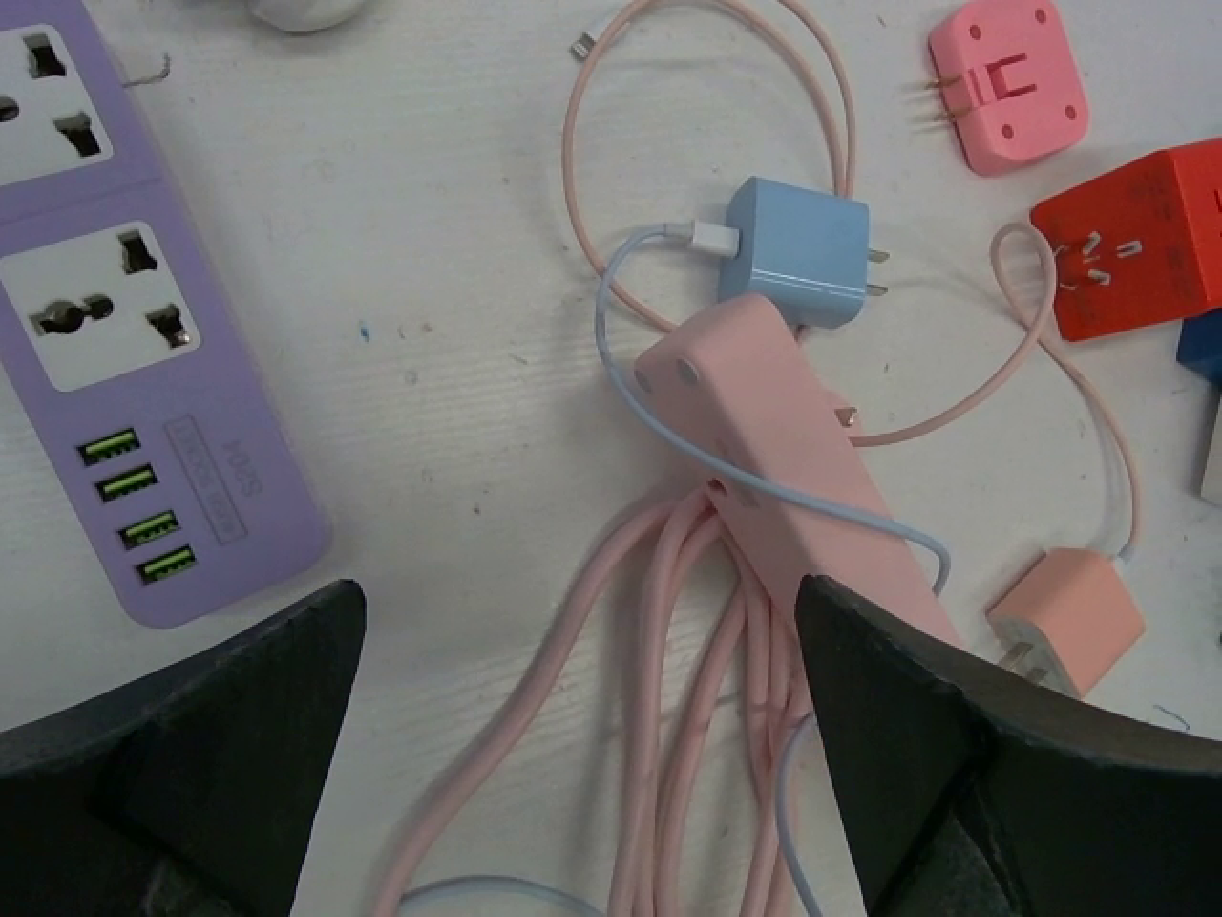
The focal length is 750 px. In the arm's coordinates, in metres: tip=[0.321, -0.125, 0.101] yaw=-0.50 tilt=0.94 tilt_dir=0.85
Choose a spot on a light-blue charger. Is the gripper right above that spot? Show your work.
Light-blue charger: at (799, 249)
Where the gripper would land: (510, 559)
Gap right in the picture ≈ 0.088 m
Gap up in the picture ≈ 0.099 m
Picture right, in the arm's axes = (cos(yaw), sin(yaw)) = (cos(-0.50), sin(-0.50)) = (0.878, -0.479)
Picture up, in the arm's axes = (-sin(yaw), cos(yaw)) = (0.479, 0.878)
Move = gap right · picture right + gap up · picture up = 0.088 · (0.878, -0.479) + 0.099 · (0.479, 0.878) = (0.125, 0.045) m
Goal = tip + move = (0.321, -0.125) + (0.125, 0.045) = (0.446, -0.080) m
Length of the move = √(0.125² + 0.045²) = 0.133 m
Lined up (within 0.02 m)? 0.133 ≥ 0.02, so no
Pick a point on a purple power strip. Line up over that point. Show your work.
Purple power strip: at (115, 363)
Where the gripper would land: (510, 559)
Gap right in the picture ≈ -0.100 m
Gap up in the picture ≈ 0.049 m
Picture right, in the arm's axes = (cos(yaw), sin(yaw)) = (cos(-0.50), sin(-0.50)) = (0.878, -0.479)
Picture up, in the arm's axes = (-sin(yaw), cos(yaw)) = (0.479, 0.878)
Move = gap right · picture right + gap up · picture up = -0.100 · (0.878, -0.479) + 0.049 · (0.479, 0.878) = (-0.064, 0.091) m
Goal = tip + move = (0.321, -0.125) + (-0.064, 0.091) = (0.257, -0.034) m
Length of the move = √((-0.064)² + 0.091²) = 0.111 m
Lined up to begin with (within 0.02 m)? 0.111 ≥ 0.02, so no
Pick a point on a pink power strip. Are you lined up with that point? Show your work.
Pink power strip: at (783, 459)
Where the gripper would land: (510, 559)
Gap right in the picture ≈ 0.058 m
Gap up in the picture ≈ 0.029 m
Picture right, in the arm's axes = (cos(yaw), sin(yaw)) = (cos(-0.50), sin(-0.50)) = (0.878, -0.479)
Picture up, in the arm's axes = (-sin(yaw), cos(yaw)) = (0.479, 0.878)
Move = gap right · picture right + gap up · picture up = 0.058 · (0.878, -0.479) + 0.029 · (0.479, 0.878) = (0.065, -0.002) m
Goal = tip + move = (0.321, -0.125) + (0.065, -0.002) = (0.386, -0.127) m
Length of the move = √(0.065² + (-0.002)²) = 0.065 m
Lined up (within 0.02 m)? 0.065 ≥ 0.02, so no
